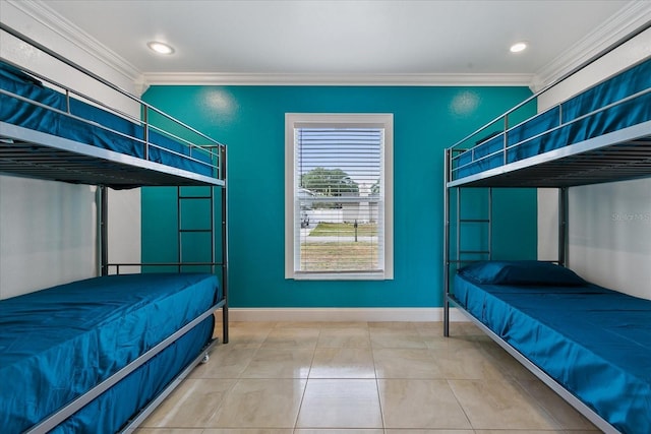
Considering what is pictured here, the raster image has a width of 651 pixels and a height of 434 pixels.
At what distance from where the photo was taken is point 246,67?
2.89 m

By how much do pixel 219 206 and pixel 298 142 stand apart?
106 cm

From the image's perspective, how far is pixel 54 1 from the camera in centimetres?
198

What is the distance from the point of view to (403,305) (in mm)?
3109

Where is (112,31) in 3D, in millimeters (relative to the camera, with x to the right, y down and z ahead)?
(-1655, -1446, 2320)

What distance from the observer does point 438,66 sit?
2.86 meters

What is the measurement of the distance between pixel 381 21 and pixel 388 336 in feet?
8.51

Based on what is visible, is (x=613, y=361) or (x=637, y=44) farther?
(x=637, y=44)

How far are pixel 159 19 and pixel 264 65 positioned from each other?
3.02 ft

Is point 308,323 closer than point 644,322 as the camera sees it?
No

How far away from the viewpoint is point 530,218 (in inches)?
122

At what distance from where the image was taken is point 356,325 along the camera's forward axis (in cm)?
300

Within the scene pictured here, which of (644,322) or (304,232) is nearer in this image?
(644,322)

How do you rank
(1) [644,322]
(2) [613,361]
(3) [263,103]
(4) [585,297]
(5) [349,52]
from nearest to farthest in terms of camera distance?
(2) [613,361]
(1) [644,322]
(4) [585,297]
(5) [349,52]
(3) [263,103]

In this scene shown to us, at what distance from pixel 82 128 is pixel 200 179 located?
845mm

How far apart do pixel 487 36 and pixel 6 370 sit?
3.30 metres

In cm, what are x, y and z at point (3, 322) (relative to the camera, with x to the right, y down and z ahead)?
(-144, 47, 133)

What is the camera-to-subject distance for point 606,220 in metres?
2.41

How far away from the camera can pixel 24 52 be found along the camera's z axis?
1955 millimetres

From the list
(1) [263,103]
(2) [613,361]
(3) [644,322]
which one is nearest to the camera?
(2) [613,361]

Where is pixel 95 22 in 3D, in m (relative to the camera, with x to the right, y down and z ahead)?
(-1.71, -1.44, 2.22)

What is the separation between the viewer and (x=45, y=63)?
2.09 metres

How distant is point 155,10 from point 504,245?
12.0 feet
